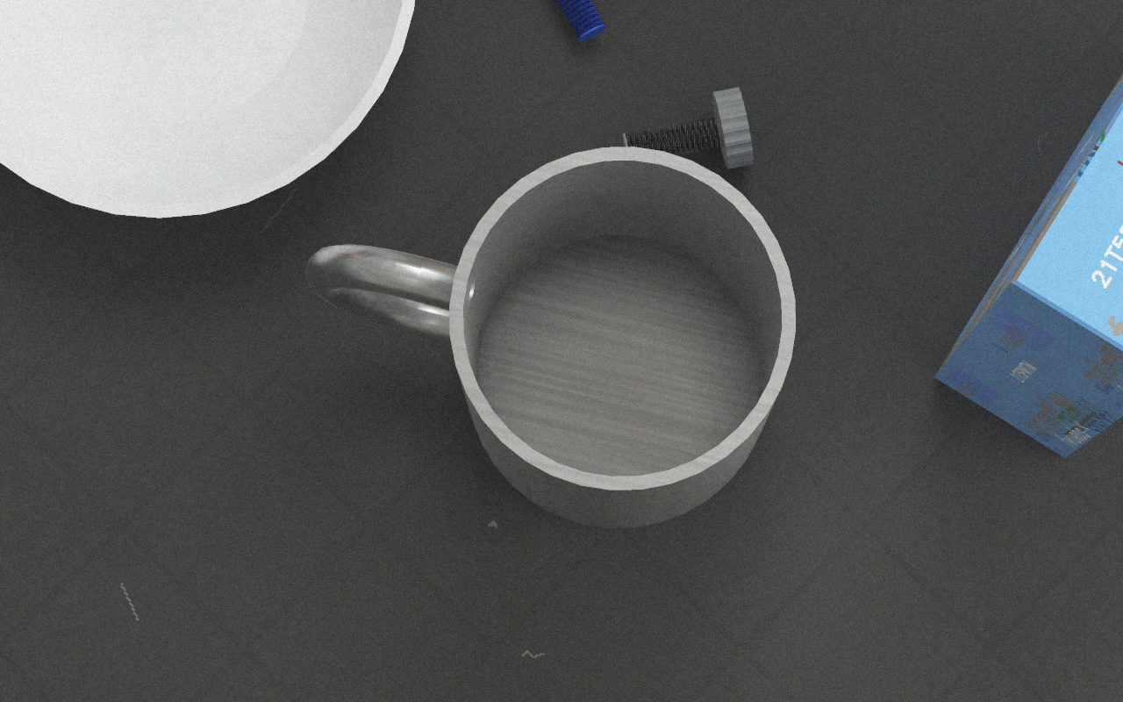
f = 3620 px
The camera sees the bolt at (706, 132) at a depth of 88.1 cm.
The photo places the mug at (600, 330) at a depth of 88.3 cm.
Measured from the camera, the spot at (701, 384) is 88.1 cm away.
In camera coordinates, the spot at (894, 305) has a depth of 88.7 cm.
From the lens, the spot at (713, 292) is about 88.4 cm away.
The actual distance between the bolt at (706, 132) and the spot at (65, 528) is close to 18.3 cm.
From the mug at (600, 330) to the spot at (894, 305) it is 7.2 cm.
